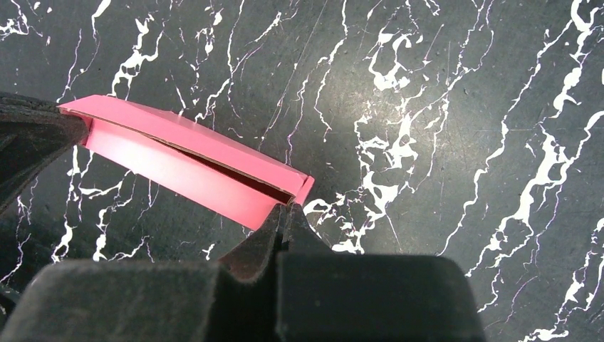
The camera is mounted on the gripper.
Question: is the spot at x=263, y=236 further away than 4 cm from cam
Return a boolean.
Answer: True

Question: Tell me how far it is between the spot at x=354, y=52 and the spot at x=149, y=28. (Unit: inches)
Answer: Estimated: 6.3 in.

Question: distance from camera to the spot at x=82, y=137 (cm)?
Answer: Maybe 16.4 cm.

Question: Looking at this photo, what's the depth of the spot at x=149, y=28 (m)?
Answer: Approximately 0.239 m.

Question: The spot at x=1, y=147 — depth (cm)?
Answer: I'd estimate 12.7 cm.

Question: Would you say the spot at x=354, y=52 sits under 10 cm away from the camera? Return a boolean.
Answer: False

